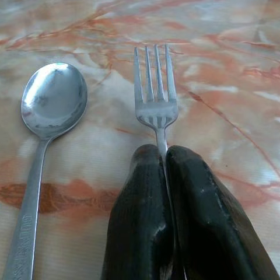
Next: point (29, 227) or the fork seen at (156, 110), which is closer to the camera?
Point (29, 227).
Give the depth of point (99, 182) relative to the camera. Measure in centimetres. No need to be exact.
About 12 cm.
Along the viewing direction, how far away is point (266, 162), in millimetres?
About 127 mm.
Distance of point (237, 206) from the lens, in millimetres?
About 69 mm.
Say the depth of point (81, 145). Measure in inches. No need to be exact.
About 5 in.
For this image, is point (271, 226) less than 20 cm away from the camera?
Yes.
